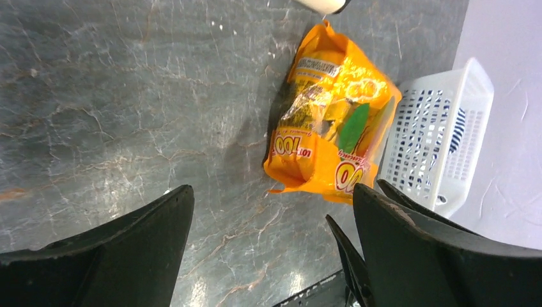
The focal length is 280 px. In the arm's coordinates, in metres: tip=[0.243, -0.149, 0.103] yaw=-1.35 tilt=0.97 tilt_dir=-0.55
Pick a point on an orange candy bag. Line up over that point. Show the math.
Orange candy bag: at (330, 133)
Spot straight below the gripper: (185, 157)
Error right in the picture: about 0.118 m
Error up in the picture: about 0.009 m
Picture right, in the arm's axes = (cos(yaw), sin(yaw)) = (cos(-1.35), sin(-1.35)) = (0.219, -0.976)
Picture up, in the arm's axes = (-sin(yaw), cos(yaw)) = (0.976, 0.219)
Move = error right * picture right + error up * picture up = 0.118 * (0.219, -0.976) + 0.009 * (0.976, 0.219) = (0.035, -0.113) m
New position = tip + move = (0.243, -0.149) + (0.035, -0.113) = (0.278, -0.262) m
Length of the move = sqrt(0.035^2 + (-0.113)^2) = 0.118 m
Lined up already (within 0.02 m)? 0.118 >= 0.02, so no
